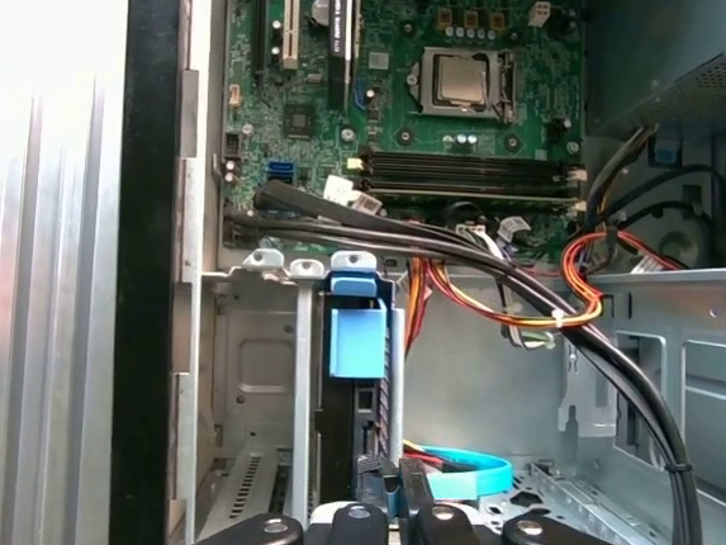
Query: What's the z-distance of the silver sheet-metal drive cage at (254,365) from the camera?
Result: 33.8 centimetres.
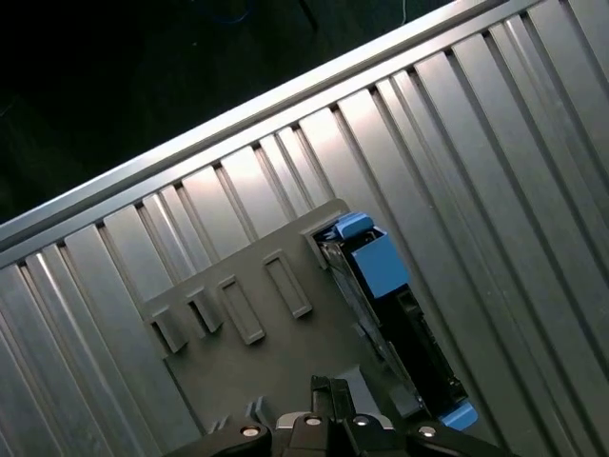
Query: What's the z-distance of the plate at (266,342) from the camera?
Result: 33.5 centimetres.
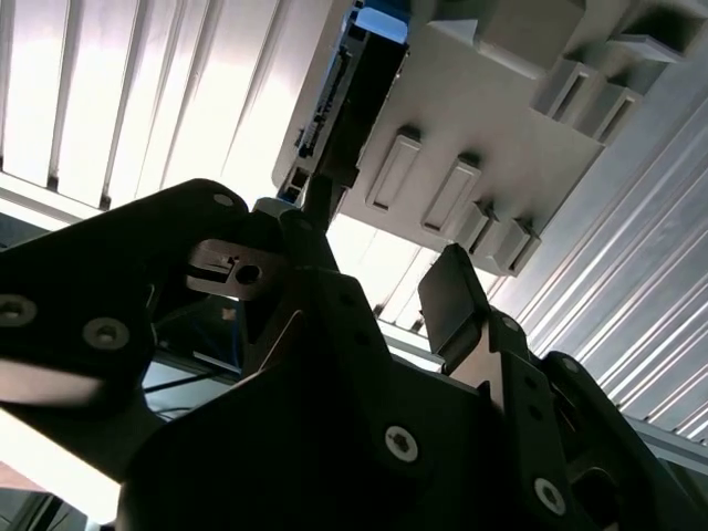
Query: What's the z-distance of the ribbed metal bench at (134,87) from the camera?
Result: 29.9 centimetres.
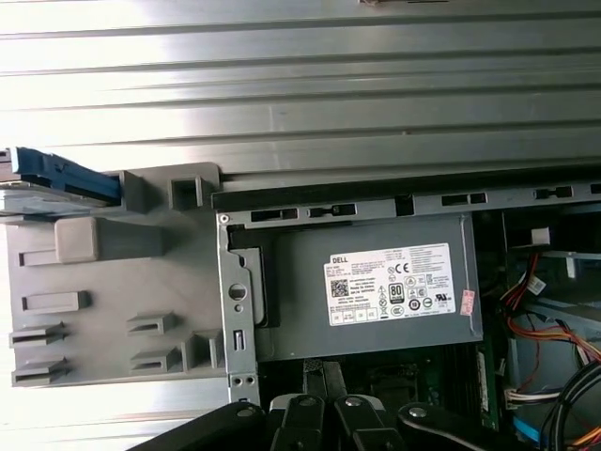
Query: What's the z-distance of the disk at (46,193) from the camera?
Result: 25.4 centimetres.
